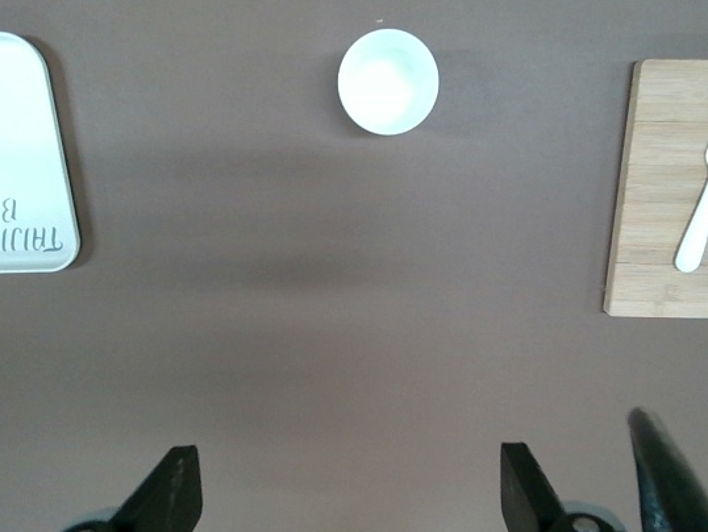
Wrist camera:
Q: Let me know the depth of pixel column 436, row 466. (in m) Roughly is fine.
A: 0.56 m
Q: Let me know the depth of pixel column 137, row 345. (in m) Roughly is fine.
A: 0.55 m
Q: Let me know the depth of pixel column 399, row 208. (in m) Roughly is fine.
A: 0.49 m
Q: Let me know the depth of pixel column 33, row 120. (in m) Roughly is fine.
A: 0.49 m
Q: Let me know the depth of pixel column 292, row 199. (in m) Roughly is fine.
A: 0.49 m
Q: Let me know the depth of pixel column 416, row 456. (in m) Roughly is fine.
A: 0.56 m
